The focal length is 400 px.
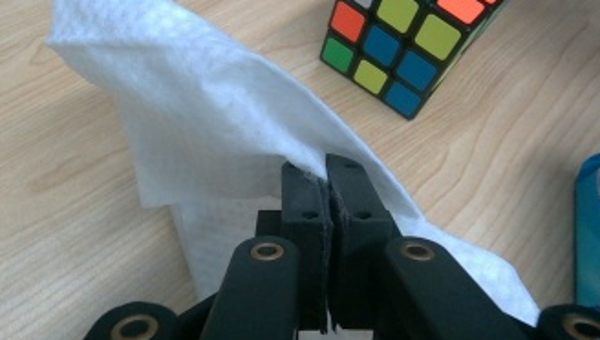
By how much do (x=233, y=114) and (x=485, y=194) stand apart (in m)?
0.14

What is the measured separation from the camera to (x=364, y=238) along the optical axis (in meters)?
0.07

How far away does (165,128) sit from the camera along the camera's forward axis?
0.10 meters

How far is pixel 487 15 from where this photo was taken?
15.2 centimetres

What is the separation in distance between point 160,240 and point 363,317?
9.1 cm

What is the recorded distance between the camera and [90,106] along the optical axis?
0.16 m

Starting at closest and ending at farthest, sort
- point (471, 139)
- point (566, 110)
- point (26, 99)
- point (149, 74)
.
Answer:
point (149, 74) → point (26, 99) → point (471, 139) → point (566, 110)

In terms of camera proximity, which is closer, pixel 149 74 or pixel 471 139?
pixel 149 74

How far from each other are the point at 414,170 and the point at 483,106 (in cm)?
6.0

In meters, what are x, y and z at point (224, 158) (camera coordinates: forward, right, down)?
(0.099, -0.019, -0.003)

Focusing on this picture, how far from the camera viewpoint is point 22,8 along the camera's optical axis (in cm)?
17.9

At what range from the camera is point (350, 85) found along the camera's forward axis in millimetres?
195

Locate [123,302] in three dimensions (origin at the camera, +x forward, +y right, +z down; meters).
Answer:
(0.131, -0.060, 0.045)

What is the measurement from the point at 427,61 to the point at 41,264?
6.44 inches

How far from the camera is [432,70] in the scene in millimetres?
164

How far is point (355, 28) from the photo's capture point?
0.566ft

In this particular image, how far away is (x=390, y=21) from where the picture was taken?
0.529 feet

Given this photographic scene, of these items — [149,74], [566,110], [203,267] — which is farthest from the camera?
[566,110]

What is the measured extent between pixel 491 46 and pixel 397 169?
10.7cm

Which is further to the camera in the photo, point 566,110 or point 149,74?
point 566,110

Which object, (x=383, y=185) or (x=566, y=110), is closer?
(x=383, y=185)

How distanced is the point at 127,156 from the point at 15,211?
4.3 cm

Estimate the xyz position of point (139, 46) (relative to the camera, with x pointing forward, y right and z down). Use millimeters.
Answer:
(90, -37, -28)
